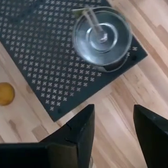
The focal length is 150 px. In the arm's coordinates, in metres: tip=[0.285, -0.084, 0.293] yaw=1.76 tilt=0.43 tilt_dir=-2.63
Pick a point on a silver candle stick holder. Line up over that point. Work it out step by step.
Silver candle stick holder: pixel (102, 41)
Going straight down, the gripper lands at: (122, 95)
Gap right in the image: about -0.022 m
Gap up in the image: about 0.077 m
Image right, in the arm's axes = (cos(yaw), sin(yaw)) = (cos(1.76), sin(1.76)) = (-0.188, 0.982)
Image up, in the arm's axes = (-sin(yaw), cos(yaw)) = (-0.982, -0.188)
Move = gap right * image right + gap up * image up = -0.022 * (-0.188, 0.982) + 0.077 * (-0.982, -0.188) = (-0.071, -0.036) m
Target = tip + move = (0.285, -0.084) + (-0.071, -0.036) = (0.214, -0.120) m
Distance to move = sqrt((-0.071)^2 + (-0.036)^2) = 0.080 m
Lined up to begin with (within 0.02 m)? 0.080 >= 0.02, so no
